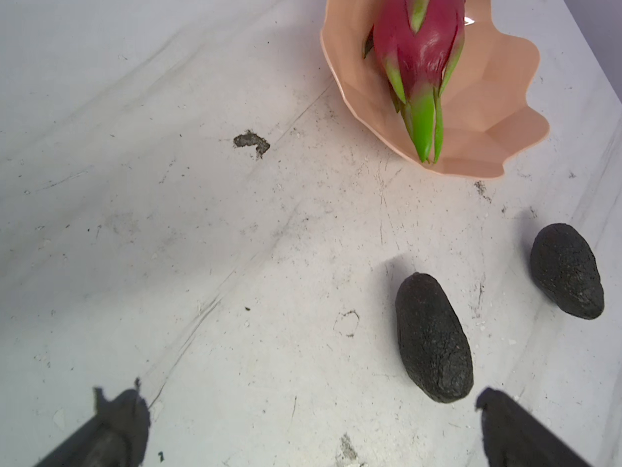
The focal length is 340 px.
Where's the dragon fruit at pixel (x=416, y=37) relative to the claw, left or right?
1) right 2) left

1) right

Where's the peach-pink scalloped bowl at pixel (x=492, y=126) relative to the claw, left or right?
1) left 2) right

2) right

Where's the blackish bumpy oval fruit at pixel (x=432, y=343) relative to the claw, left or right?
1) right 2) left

1) right

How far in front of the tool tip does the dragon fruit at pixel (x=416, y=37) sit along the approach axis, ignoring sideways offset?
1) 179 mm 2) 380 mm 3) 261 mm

3) 261 mm

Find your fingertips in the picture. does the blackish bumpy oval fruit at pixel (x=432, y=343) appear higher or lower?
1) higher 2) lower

1) higher

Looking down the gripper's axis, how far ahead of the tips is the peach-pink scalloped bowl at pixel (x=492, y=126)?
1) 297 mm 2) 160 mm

1) 297 mm

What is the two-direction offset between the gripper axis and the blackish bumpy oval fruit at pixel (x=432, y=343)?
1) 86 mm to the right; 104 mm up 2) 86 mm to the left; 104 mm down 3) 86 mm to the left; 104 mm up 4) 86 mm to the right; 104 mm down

4) 86 mm to the right; 104 mm down

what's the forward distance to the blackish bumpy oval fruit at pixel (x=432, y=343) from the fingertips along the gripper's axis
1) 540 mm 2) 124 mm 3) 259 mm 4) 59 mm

2) 124 mm

